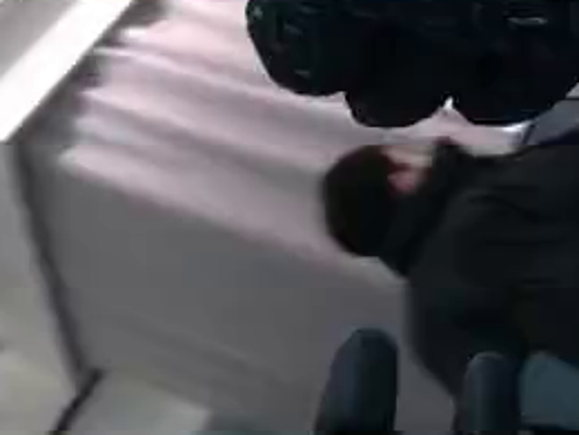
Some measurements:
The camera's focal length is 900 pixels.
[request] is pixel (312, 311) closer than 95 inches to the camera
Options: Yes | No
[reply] No
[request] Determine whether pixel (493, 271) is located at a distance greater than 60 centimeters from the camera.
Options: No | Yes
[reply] Yes
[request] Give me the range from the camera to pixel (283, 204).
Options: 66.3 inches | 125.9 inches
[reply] 125.9 inches
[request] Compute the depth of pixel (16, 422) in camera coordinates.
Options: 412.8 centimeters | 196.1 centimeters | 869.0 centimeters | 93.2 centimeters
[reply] 412.8 centimeters
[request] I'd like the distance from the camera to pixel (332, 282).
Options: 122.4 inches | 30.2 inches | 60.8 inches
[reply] 122.4 inches
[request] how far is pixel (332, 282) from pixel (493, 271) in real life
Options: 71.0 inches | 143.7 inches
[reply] 71.0 inches
